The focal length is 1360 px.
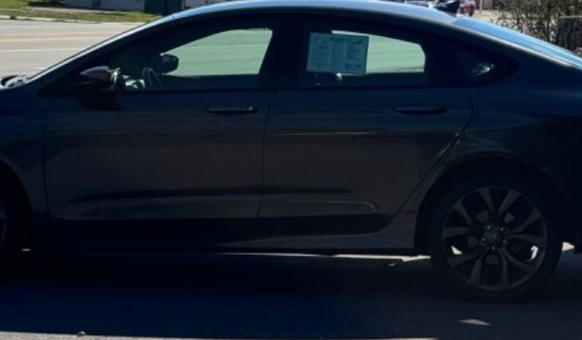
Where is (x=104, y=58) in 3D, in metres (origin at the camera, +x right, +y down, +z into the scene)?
(-1.06, -0.63, 7.70)

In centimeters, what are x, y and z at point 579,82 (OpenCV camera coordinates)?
(159, -48, 754)

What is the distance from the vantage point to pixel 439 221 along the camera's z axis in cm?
749

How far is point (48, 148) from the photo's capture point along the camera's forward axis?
754 cm

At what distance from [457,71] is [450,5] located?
122 cm

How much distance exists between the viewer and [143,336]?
22.4 ft

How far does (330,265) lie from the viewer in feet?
28.6

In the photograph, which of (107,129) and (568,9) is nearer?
(107,129)

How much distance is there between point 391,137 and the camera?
7456 mm

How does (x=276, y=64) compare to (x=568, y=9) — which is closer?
(x=276, y=64)

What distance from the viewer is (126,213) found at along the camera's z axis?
24.9 feet

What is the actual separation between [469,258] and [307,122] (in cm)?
116

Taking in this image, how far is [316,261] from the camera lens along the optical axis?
8852 millimetres

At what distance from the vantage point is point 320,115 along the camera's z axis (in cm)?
748

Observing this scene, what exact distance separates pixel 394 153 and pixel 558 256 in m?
1.06

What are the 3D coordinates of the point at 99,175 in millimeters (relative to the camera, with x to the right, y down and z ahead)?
(-1065, 30, 7562)

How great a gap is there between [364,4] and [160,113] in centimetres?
138

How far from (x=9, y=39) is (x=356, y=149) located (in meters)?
29.7

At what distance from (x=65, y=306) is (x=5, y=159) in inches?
34.9

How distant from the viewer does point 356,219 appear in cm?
754
